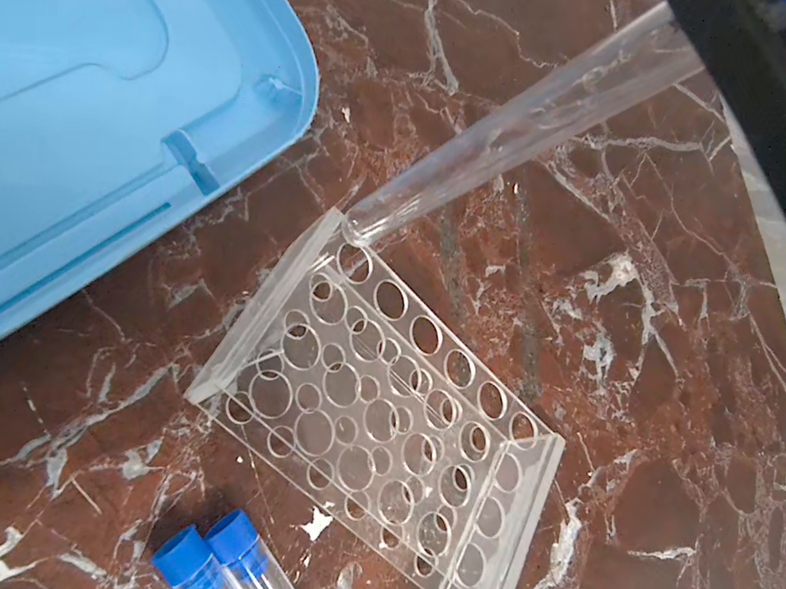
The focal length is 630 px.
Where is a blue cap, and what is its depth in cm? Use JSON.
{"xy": [232, 538], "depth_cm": 20.4}
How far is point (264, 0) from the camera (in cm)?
25.0
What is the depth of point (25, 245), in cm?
19.4
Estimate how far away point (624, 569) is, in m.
0.319
